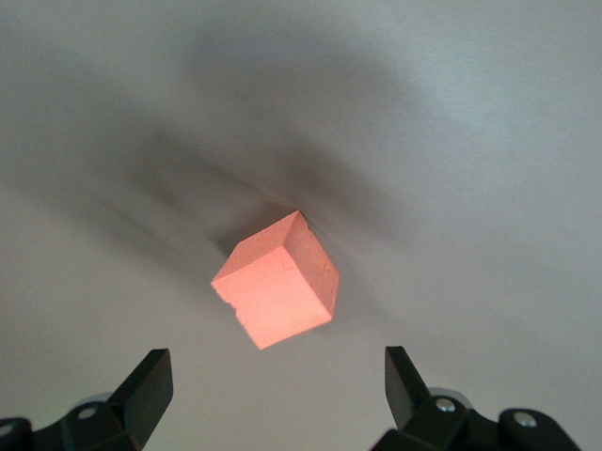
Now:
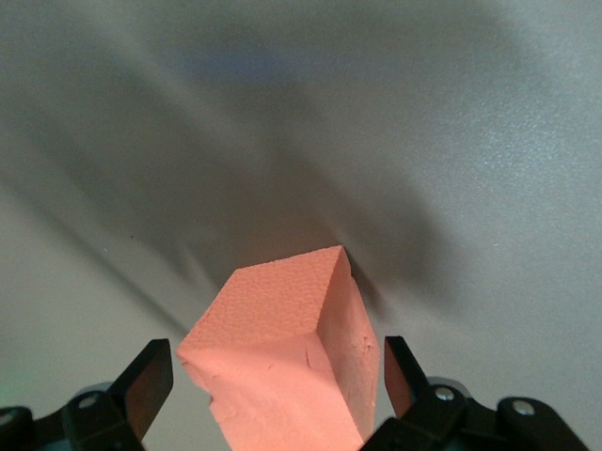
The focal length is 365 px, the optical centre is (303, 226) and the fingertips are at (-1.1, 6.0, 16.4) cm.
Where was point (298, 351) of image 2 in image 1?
[277, 260]
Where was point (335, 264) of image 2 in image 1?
[294, 218]
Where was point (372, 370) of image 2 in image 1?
[334, 283]
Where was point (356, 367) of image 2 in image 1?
[318, 275]
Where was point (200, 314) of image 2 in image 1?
[222, 267]
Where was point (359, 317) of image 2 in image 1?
[318, 252]
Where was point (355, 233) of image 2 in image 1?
[306, 202]
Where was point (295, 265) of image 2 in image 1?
[272, 227]
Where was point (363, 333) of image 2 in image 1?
[322, 261]
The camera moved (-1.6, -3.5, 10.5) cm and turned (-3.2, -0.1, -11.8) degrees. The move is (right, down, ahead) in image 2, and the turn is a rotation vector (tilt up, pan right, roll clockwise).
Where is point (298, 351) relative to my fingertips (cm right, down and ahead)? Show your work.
In image 1: (277, 260)
Lens distortion: small
With the camera's turn undone = (277, 260) rotated by (3.2, 0.1, 11.8) degrees = (273, 234)
Parallax in y = 234 - 351 = -117 px
Pixels from centre = 234 - 226 = 8 px
Depth = (focal length * move down - pixels from centre * move ahead) / parallax = (365 * (-3.5) - 8 * 10.5) / (-117) = (-1277.5 - 84) / (-117) = -1361.5 / (-117) = 11.6 cm
Right of the camera = (x - centre x) * depth / focal length = (298 - 303) * 11.6 / 365 = -0.2 cm
Down from the camera = (y - centre y) * depth / focal length = (351 - 226) * 11.6 / 365 = 4.0 cm
Offset = (right, down, depth) - fingertips = (-0.2, 4.0, 11.6) - (-1.1, 6.0, 16.4) = (0.9, -2.0, -4.8) cm
Between the fingers? no
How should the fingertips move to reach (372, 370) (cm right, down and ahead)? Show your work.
In image 1: (334, 283)
Lens distortion: small
With the camera's turn undone = (334, 283) rotated by (3.2, 0.1, 11.8) degrees = (324, 268)
Parallax in y = 268 - 370 = -102 px
Pixels from centre = 268 - 226 = 42 px
Depth = (focal length * move down - pixels from centre * move ahead) / parallax = (365 * (-3.5) - 42 * 10.5) / (-102) = (-1277.5 - 441) / (-102) = -1718.5 / (-102) = 16.8 cm
Right of the camera = (x - centre x) * depth / focal length = (372 - 303) * 16.8 / 365 = 3.2 cm
Down from the camera = (y - centre y) * depth / focal length = (370 - 226) * 16.8 / 365 = 6.6 cm
Offset = (right, down, depth) - fingertips = (3.2, 6.6, 16.8) - (-1.1, 6.0, 16.4) = (4.3, 0.6, 0.4) cm
Between the fingers? maybe
